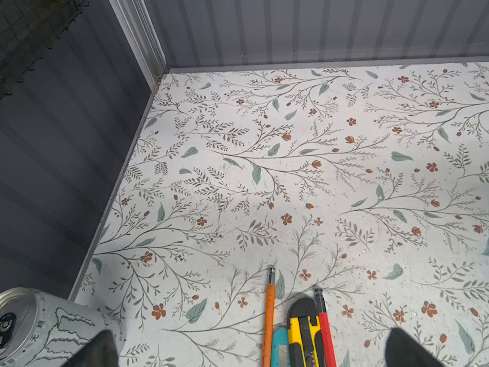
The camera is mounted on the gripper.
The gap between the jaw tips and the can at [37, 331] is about 21.9 centimetres.
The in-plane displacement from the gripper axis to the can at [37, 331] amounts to 16.9 centimetres left and 10.6 centimetres down.
